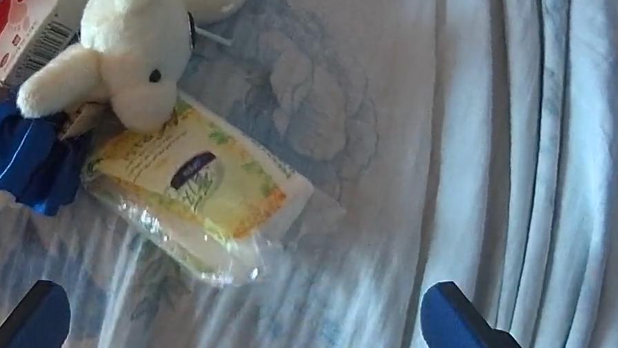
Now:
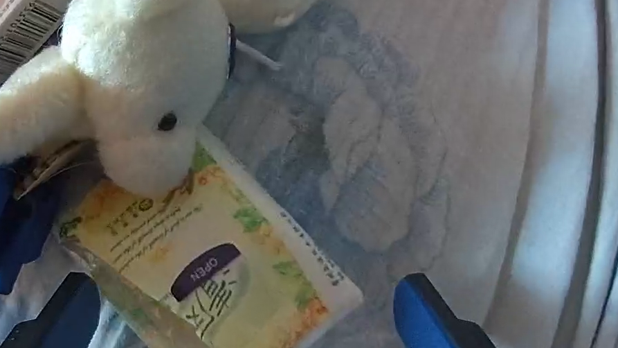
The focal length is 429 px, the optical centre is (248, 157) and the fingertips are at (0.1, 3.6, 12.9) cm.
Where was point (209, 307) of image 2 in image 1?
[198, 191]
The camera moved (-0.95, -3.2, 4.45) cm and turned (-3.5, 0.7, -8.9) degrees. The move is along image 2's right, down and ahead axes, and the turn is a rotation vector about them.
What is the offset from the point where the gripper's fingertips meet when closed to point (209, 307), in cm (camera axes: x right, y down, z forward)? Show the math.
Same point in image 1: (198, 191)
Lens distortion: small
Corrected for the turn = (198, 191) rotated by (3.5, -0.7, 8.9) degrees = (190, 156)
Parallax in y = 156 − 307 = -151 px
Pixels from centre = 156 − 157 = -1 px
Depth = (focal length × move down − pixels from centre × move ahead) / parallax = (429 × (-3.2) − (-1) × 4.45) / (-151) = (-1372.8 − (-4.45)) / (-151) = -1368.35 / (-151) = 9.1 cm
Right of the camera = (x − centre x) × depth / focal length = (209 − 248) × 9.1 / 429 = -0.8 cm
Down from the camera = (y − centre y) × depth / focal length = (307 − 157) × 9.1 / 429 = 3.2 cm
From the fingertips = (right, down, depth) − fingertips = (-0.8, 3.2, 9.1) − (0.1, 3.6, 12.9) = (-0.9, -0.4, -3.8) cm
Would closing now pinch that exact spot? maybe
